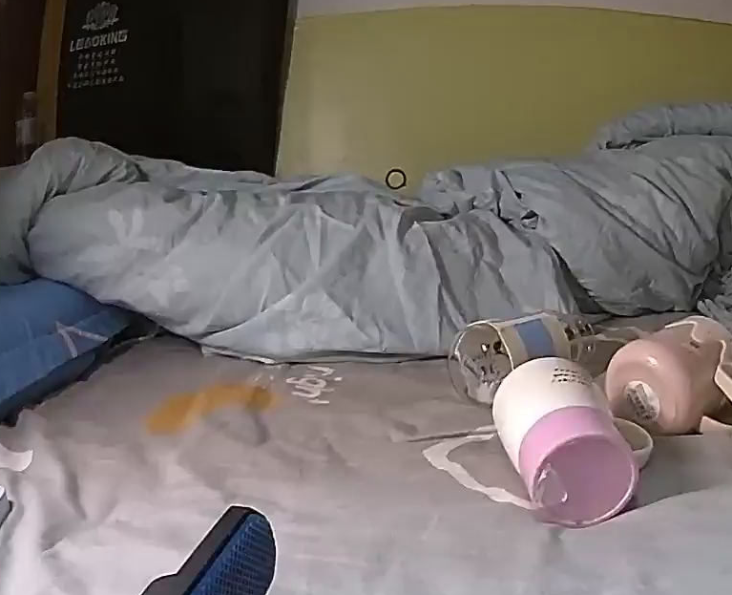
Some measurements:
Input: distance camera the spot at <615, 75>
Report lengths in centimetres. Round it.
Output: 100 centimetres.
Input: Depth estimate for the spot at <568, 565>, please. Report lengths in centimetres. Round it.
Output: 25 centimetres.
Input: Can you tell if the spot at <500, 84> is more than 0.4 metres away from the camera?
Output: Yep.
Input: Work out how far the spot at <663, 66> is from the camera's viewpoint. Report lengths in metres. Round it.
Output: 0.98 metres.
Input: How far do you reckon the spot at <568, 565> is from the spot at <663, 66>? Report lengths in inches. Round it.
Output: 41 inches.
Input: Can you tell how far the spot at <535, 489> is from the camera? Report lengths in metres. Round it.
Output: 0.30 metres.
